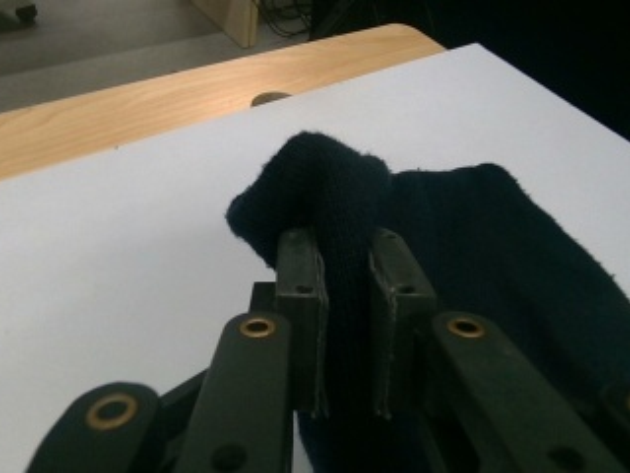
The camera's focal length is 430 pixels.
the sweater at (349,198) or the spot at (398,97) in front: sweater at (349,198)
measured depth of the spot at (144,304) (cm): 21.5
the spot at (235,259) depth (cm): 24.3
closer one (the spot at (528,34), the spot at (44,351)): spot at (44,351)
